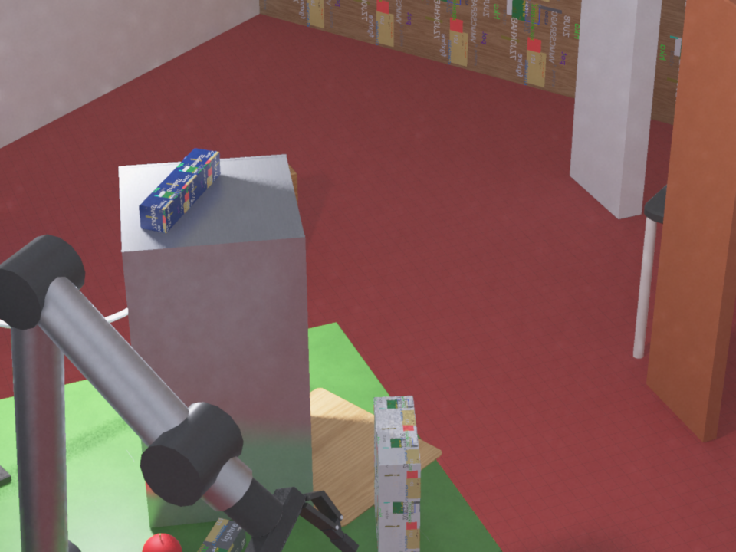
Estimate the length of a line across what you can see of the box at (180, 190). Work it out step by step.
Real size ≈ 5.2 cm
Edge pixels: (166, 178), (193, 202)
Size in pixels = √((193 − 166)² + (202 − 178)²) = 36 px
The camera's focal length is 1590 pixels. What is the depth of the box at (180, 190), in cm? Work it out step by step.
Depth = focal length × real size / size in pixels = 1590 × 5.2 / 36 = 229.7 cm
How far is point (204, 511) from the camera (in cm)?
248.1
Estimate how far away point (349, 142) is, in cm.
542.0
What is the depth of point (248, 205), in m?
2.332
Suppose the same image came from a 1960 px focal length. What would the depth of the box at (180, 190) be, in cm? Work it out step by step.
Depth = focal length × real size / size in pixels = 1960 × 5.2 / 36 = 283.1 cm
